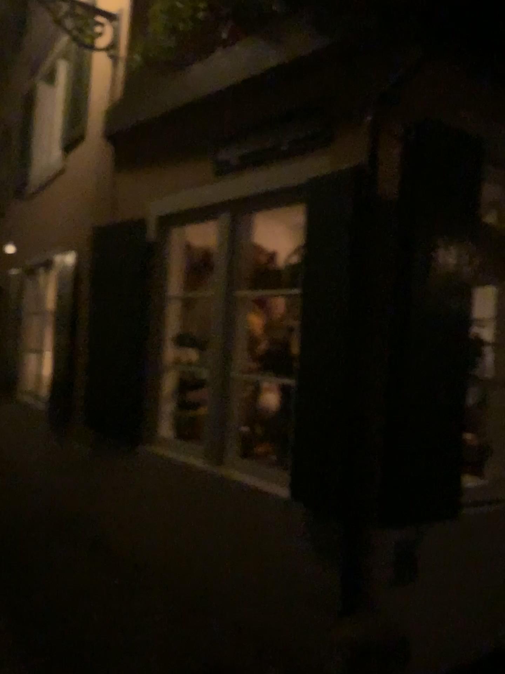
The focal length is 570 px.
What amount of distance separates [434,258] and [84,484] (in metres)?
3.31

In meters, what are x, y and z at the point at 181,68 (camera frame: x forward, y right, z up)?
(3.55, -0.43, 1.62)

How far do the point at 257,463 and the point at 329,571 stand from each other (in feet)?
2.45

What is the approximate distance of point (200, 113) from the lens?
3510 millimetres

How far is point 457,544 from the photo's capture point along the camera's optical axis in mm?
2666

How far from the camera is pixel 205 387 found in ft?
11.5

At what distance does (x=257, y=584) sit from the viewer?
293cm

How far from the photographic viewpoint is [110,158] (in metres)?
4.45

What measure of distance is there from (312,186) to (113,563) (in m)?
2.70

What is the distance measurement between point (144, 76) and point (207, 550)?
3.16m

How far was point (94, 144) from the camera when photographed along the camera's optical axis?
4.81 meters

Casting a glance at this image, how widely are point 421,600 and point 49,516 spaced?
10.7 ft

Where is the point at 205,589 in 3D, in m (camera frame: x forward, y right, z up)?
(3.22, -0.26, -1.46)

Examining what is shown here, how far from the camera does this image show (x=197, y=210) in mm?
3564

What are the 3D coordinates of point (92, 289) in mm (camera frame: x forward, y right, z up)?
(4371, -1219, 306)

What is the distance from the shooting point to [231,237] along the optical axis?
11.0ft

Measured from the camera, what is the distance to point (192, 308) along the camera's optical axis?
165 inches

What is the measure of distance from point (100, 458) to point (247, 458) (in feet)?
4.88
